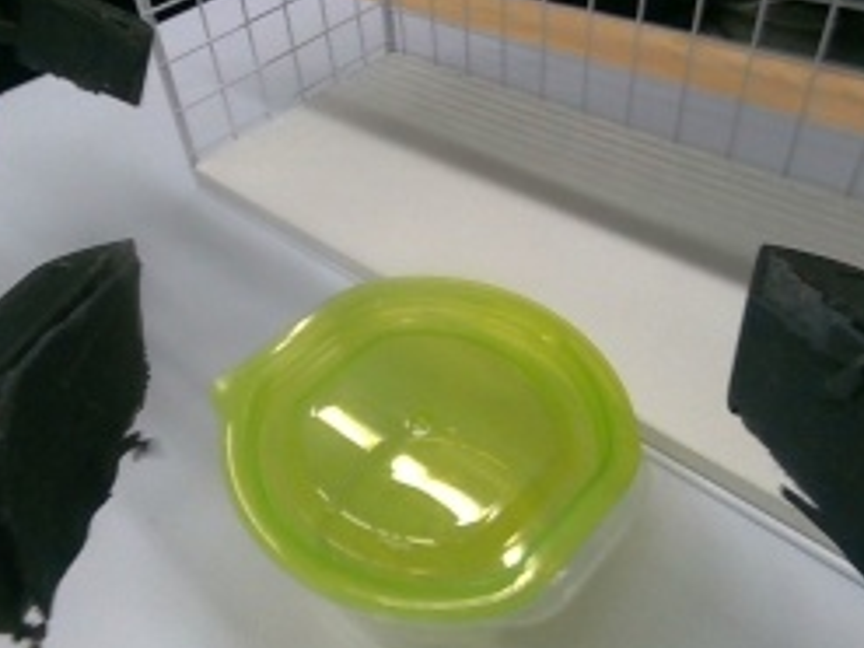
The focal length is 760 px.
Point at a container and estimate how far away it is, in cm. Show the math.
Location: (428, 453)
Edges: (285, 567), (592, 346)
Apparent size = sqrt((592 - 285)^2 + (567 - 346)^2) = 378 px
Physical size: about 10.0 cm
Distance = focal length * physical size / apparent size = 760 * 10.0 / 378 = 20.1 cm
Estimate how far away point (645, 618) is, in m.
0.214
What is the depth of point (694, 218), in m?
0.320
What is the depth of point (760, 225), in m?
0.311
